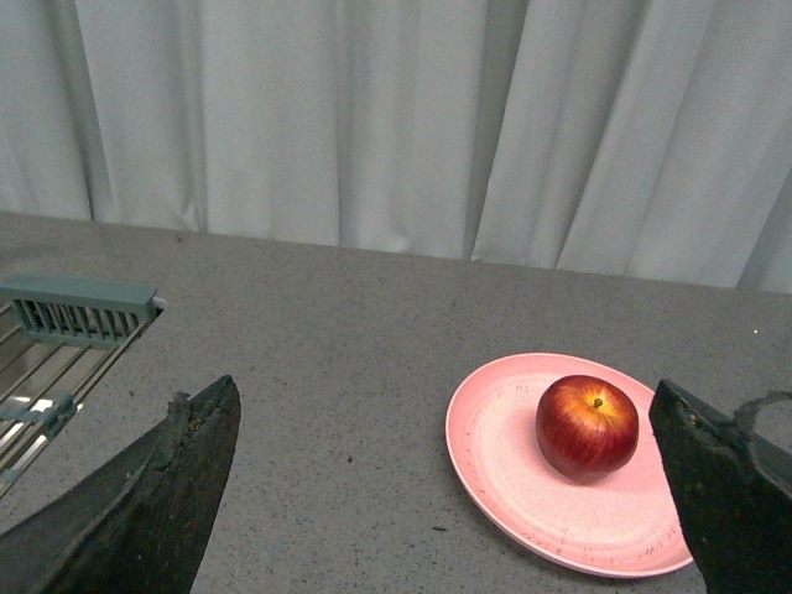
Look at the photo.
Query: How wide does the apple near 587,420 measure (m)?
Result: 0.077 m.
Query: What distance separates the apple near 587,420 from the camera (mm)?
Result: 381 mm.
